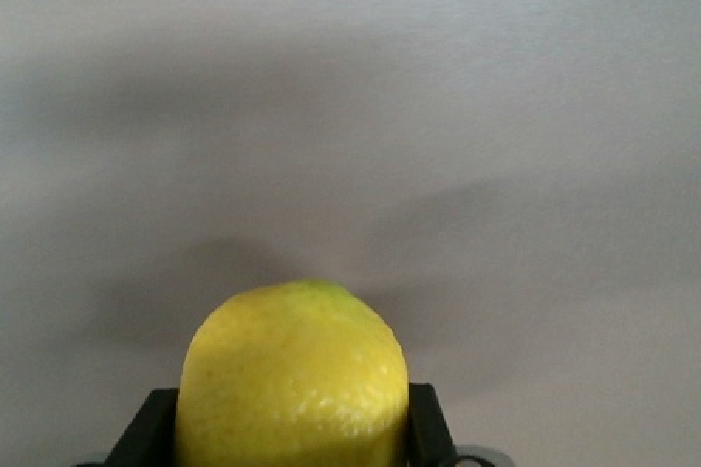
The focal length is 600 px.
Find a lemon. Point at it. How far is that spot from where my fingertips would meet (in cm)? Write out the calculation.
Where the fingertips would meet: pixel (292, 408), depth ~ 16.4 cm
Lemon: pixel (291, 404), depth ~ 12.3 cm
Ahead = object depth - fingertip depth = 12.3 - 16.4 = -4.1 cm
Right of the fingertips ~ 0.2 cm
Down from the fingertips ~ -1.6 cm
Distance = sqrt(ahead**2 + right**2 + down**2) = sqrt((-4.1)**2 + 0.2**2 + (-1.6)**2) = 4.4 cm
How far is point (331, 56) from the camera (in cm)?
20.0
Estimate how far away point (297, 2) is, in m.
0.196
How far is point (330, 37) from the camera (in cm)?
19.9
